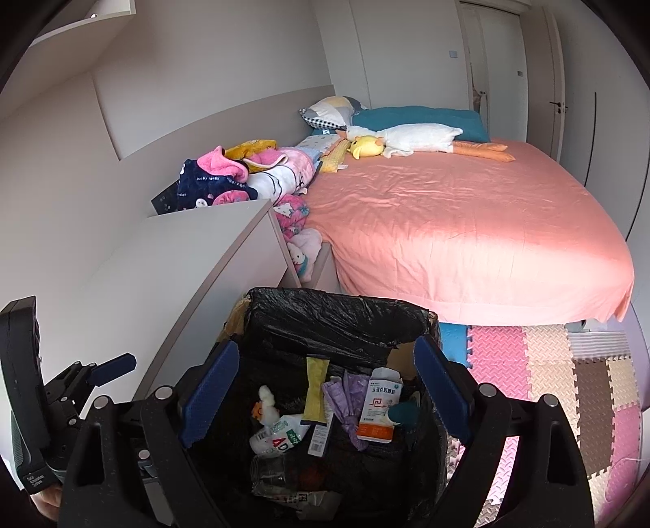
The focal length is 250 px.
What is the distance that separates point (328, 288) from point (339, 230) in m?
0.205

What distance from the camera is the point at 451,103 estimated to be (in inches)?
79.59

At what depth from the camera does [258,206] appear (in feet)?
1.529

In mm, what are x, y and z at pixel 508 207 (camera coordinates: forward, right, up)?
(772, 721, 263)

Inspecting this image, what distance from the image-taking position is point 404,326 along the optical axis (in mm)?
339

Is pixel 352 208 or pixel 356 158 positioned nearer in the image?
pixel 352 208

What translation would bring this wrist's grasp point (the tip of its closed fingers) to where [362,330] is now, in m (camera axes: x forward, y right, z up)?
(0.249, 0.054, -0.050)

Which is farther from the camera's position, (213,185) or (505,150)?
(505,150)

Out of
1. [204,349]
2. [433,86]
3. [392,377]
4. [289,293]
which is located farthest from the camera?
[433,86]

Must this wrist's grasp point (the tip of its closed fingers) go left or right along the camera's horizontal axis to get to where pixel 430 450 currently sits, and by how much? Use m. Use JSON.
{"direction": "right", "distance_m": 0.109}

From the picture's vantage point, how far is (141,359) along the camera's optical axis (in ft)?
0.782

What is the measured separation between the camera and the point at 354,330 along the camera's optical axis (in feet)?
1.259

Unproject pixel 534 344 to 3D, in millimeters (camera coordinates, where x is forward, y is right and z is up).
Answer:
(785, 917, -310)

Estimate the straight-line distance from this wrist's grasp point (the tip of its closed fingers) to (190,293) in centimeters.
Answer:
26.6

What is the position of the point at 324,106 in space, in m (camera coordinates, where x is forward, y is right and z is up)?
(1.595, -0.016, 1.275)

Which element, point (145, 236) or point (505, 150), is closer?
point (145, 236)

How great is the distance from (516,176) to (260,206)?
126.4 centimetres

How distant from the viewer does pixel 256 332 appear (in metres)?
0.433

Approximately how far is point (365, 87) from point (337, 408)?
114.46 inches

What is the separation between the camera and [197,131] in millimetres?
770

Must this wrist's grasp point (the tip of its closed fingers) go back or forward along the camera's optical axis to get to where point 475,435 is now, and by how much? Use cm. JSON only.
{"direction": "back", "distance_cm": 7.7}

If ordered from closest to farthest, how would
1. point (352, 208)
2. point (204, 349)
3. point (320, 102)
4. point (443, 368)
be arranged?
point (443, 368)
point (204, 349)
point (352, 208)
point (320, 102)

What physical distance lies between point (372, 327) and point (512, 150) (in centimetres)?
174.9

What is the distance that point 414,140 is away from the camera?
50.09 inches

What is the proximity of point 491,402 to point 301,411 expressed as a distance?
1.434 feet

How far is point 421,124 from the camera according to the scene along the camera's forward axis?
1281 millimetres

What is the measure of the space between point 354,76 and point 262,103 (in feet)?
5.457
